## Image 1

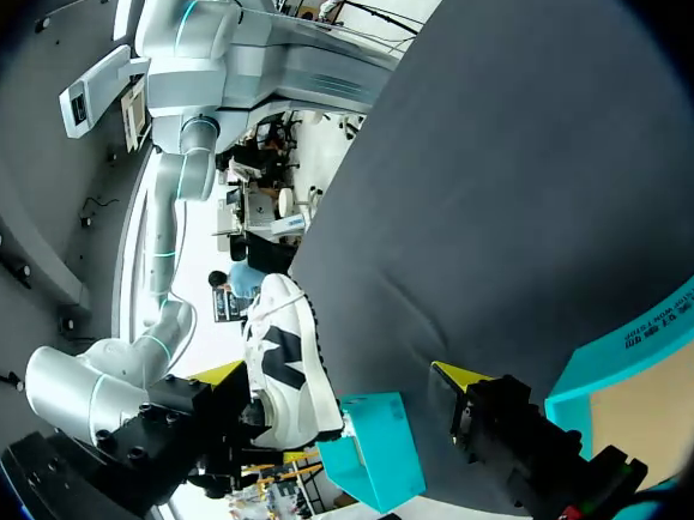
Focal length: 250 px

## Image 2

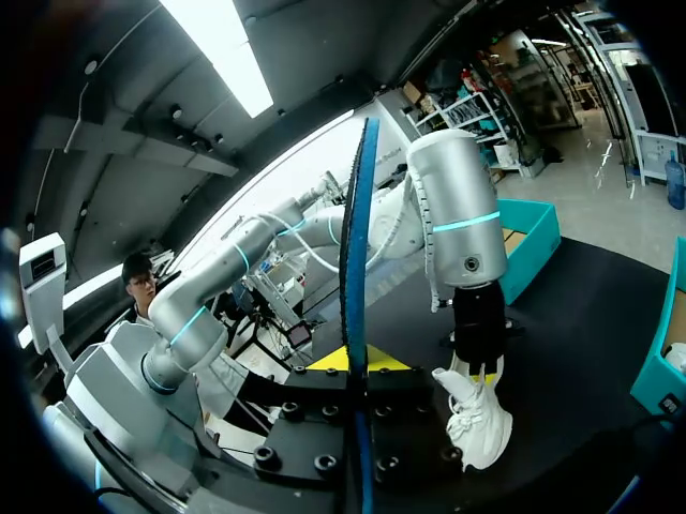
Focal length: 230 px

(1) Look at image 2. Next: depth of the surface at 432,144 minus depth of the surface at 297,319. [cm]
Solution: -198.0 centimeters
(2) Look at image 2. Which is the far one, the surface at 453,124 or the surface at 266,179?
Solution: the surface at 266,179
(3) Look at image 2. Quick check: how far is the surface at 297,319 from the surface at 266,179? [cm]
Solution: 355.9 centimeters
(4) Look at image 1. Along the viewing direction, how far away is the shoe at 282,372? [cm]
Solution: 30.4 centimeters
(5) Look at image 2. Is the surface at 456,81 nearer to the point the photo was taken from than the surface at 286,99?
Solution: yes
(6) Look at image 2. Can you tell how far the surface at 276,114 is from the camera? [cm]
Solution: 366.6 centimeters
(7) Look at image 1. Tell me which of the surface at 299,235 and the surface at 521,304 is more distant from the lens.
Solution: the surface at 299,235
